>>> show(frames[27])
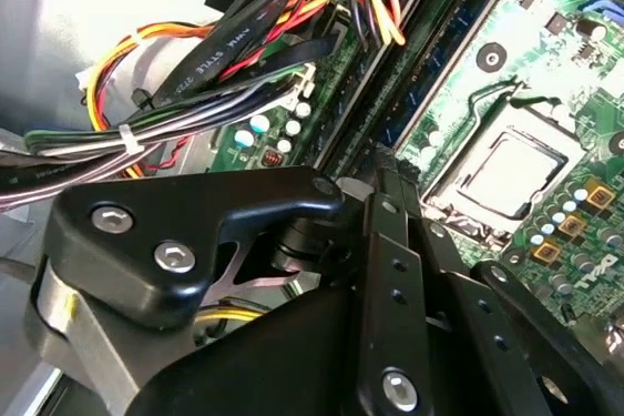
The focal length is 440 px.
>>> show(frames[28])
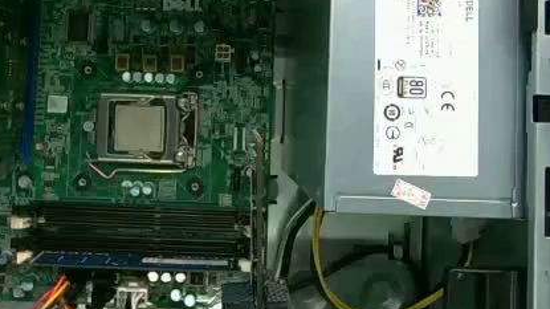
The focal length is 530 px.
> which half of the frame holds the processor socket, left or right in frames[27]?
right
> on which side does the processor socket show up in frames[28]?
left
